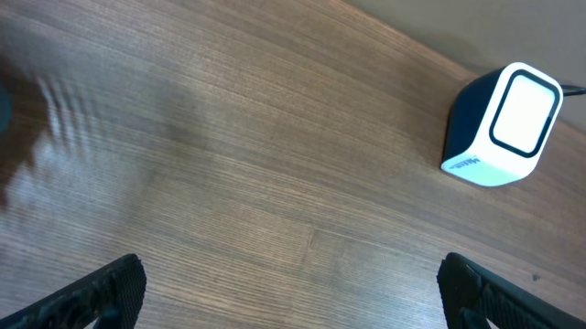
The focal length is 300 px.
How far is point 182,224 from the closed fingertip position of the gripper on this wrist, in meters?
0.20

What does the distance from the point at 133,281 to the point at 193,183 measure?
200 millimetres

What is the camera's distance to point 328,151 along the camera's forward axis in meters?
0.33

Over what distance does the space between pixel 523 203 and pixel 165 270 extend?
449mm

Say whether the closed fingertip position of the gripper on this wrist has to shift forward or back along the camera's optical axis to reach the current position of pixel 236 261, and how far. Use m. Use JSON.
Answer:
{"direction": "forward", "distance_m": 0.184}

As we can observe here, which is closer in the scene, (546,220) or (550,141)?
(546,220)

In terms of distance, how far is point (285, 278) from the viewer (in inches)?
11.39

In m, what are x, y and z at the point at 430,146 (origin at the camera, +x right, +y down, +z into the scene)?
(0.173, -0.024, 0.372)

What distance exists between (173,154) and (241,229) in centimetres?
9.6

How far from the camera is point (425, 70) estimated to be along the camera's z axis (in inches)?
15.47

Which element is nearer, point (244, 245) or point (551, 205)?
point (244, 245)

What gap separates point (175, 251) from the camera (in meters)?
0.27

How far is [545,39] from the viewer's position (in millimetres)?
351

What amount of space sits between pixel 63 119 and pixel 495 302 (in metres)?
0.33

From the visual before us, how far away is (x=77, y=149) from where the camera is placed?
10.23 inches

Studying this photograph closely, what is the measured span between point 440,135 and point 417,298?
0.20m

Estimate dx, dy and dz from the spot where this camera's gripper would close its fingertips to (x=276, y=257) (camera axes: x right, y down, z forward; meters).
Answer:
(-0.015, 0.056, 0.196)

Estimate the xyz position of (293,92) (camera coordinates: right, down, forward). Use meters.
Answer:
(0.000, -0.081, 0.331)

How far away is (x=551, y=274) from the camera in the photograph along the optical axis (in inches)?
15.28

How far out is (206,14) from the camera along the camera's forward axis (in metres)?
0.32

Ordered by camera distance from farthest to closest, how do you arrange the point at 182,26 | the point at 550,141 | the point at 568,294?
1. the point at 550,141
2. the point at 568,294
3. the point at 182,26

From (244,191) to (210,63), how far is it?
13.9cm

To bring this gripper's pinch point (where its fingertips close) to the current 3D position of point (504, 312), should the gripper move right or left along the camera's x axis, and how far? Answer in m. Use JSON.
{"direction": "right", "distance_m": 0.049}

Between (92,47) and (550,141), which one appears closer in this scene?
(92,47)

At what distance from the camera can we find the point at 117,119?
274mm

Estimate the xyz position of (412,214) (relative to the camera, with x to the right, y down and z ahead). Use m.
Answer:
(0.139, 0.057, 0.345)

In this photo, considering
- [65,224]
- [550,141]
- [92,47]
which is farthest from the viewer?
[550,141]
